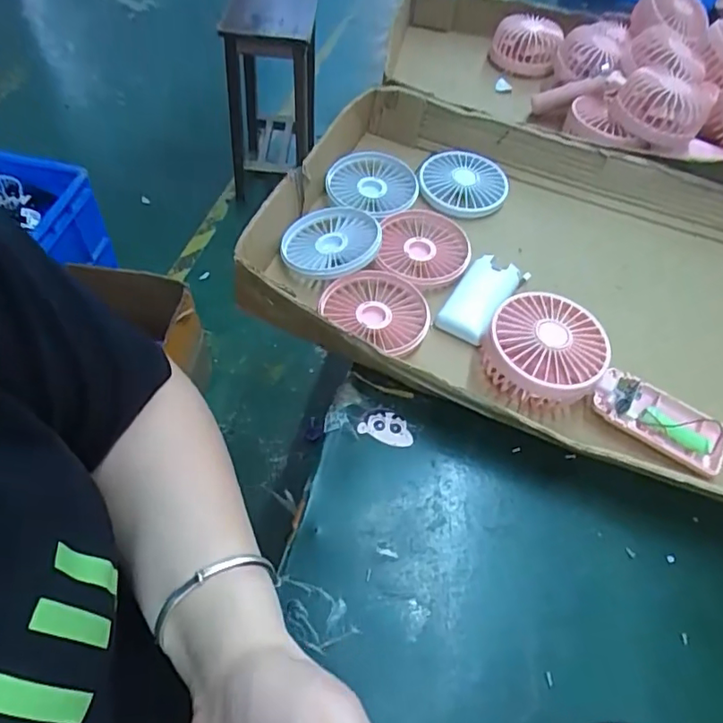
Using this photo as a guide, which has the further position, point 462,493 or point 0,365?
point 462,493

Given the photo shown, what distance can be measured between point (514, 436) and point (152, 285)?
763 mm

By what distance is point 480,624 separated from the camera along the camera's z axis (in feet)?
1.08

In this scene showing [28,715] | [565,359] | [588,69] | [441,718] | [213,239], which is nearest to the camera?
[28,715]

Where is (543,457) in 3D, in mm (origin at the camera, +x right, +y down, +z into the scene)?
(131, 69, 397)

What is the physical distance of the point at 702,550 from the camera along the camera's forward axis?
1.184ft

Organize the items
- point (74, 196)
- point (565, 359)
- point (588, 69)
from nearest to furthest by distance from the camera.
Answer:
point (565, 359)
point (588, 69)
point (74, 196)

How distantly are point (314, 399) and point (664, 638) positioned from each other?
948 millimetres

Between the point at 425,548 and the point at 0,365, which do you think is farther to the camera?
the point at 425,548

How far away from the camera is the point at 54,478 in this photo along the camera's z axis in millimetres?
229

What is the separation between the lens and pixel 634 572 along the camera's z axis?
1.154 feet

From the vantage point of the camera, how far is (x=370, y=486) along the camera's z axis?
0.37 meters

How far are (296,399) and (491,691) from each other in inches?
37.76

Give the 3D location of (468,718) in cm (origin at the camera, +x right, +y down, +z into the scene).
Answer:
(5.8, 19.4, 30.0)

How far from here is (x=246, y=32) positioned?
41.77 inches

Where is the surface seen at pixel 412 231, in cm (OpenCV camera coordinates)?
(4.7, -11.9, 50.3)

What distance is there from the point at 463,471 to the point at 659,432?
0.14 m

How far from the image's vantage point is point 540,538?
1.187 feet

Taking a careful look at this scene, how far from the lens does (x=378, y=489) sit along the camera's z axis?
1.225ft

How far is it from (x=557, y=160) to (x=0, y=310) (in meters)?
0.50

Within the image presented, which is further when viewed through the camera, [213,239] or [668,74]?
[213,239]

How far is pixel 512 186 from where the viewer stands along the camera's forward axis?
544 millimetres

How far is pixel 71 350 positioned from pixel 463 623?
26.4 centimetres
